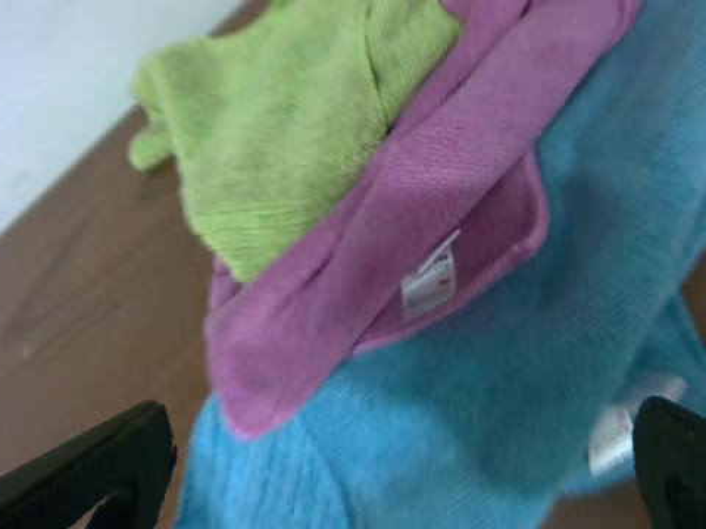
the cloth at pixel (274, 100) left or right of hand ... left
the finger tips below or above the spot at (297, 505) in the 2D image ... above
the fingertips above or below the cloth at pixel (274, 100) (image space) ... below
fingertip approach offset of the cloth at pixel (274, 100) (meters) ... 0.16
